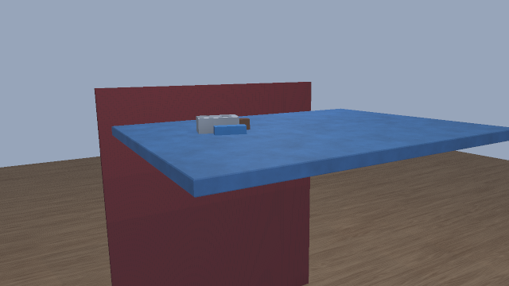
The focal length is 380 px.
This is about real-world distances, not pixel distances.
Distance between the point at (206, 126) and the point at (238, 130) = 8.8 cm
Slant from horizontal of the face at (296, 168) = 89 deg
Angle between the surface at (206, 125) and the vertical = 0 deg
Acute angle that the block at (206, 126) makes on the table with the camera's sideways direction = 14 deg
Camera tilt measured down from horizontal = 11 deg
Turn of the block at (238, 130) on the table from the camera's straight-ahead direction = 78 deg
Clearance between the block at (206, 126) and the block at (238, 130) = 0.8 cm
